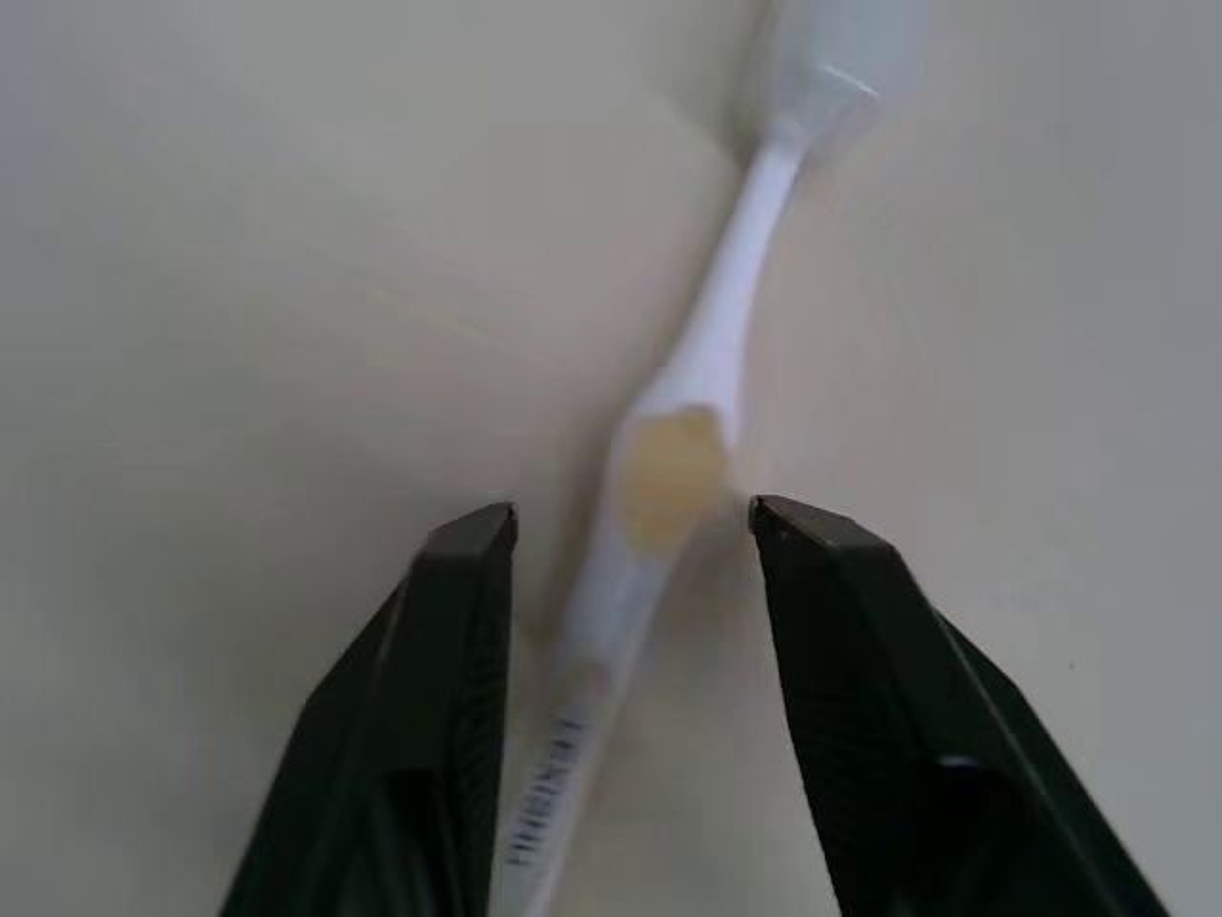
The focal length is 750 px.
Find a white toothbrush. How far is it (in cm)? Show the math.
Location: (825, 58)
Opposite edges: (621, 423), (729, 467)
Span in pixels = √((729 − 621)² + (467 − 423)²) = 117 px
Actual span ≈ 1.5 cm
Distance from the camera = focal length × actual span / span in pixels = 750 × 1.5 / 117 = 9.6 cm
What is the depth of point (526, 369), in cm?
10.7
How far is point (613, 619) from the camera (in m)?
0.097
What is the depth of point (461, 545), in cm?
7.9
